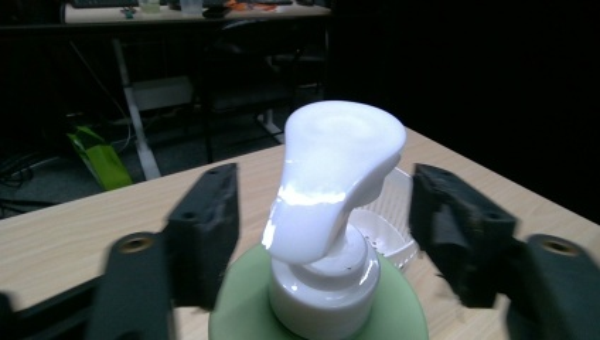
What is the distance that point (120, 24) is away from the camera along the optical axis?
0.889 m

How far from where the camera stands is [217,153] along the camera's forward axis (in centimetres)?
170.8

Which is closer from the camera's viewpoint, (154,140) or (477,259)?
(477,259)

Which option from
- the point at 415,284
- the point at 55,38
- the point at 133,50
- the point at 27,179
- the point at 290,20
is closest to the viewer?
the point at 415,284

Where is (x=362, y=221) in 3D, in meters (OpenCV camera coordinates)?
(0.078, 0.064, 0.383)

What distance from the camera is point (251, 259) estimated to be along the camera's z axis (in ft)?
0.425

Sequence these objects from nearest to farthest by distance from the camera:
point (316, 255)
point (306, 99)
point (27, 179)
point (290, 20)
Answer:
1. point (316, 255)
2. point (290, 20)
3. point (27, 179)
4. point (306, 99)

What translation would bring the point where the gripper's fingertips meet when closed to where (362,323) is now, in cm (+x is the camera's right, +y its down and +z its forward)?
(1.1, 4.3, -1.4)

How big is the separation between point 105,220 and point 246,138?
1.488 metres

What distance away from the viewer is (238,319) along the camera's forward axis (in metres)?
0.108

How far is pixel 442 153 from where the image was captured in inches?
22.60

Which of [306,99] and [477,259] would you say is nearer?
[477,259]

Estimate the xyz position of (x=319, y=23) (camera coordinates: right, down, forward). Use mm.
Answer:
(77, -592, 1235)

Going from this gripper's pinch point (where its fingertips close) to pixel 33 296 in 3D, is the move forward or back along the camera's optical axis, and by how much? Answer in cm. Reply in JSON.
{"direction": "forward", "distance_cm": 19.2}

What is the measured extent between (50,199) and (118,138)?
0.546m

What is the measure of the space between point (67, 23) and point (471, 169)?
1.073 meters

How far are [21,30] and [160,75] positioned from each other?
3.649ft

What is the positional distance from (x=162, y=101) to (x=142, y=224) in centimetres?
137.2

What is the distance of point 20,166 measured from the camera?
152.0cm

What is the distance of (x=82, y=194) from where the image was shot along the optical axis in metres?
1.412

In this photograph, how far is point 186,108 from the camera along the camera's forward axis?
2026 millimetres

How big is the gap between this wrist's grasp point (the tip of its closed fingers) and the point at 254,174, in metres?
0.395

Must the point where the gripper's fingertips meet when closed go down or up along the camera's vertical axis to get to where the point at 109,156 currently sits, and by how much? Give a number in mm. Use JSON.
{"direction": "up", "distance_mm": 62}

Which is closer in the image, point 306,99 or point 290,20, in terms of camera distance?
point 290,20

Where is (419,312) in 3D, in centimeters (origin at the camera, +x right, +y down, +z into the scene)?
(4.4, 5.2, 11.2)

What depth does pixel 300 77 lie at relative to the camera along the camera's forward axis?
8.000 ft

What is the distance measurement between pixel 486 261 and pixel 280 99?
134.9cm
